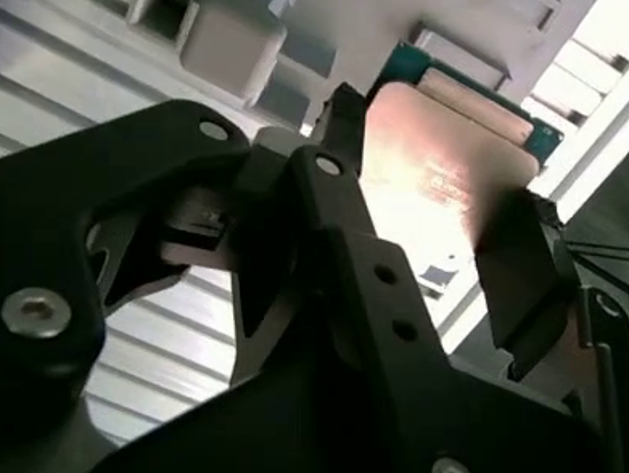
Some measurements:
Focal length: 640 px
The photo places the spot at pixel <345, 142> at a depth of 12.5 centimeters.
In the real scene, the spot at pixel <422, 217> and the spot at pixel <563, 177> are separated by 27.7 centimeters, point to point.
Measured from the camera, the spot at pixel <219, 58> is 22.3 centimeters away.
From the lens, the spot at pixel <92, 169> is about 8.8 centimeters away.
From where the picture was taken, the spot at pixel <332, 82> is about 36.8 centimeters away.
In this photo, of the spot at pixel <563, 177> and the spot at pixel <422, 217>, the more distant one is the spot at pixel <563, 177>.
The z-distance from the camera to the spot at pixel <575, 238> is 137.5 centimeters.
